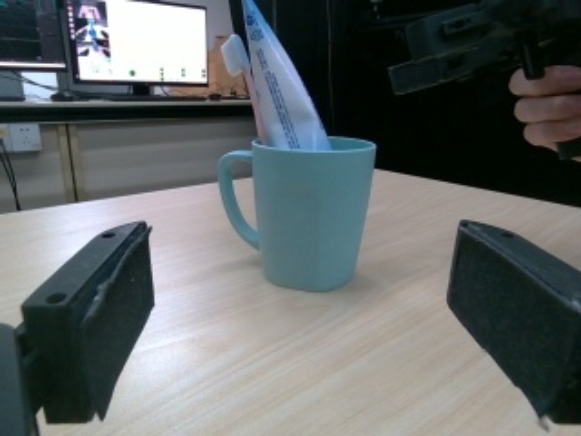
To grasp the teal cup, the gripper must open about 10.6 centimeters.
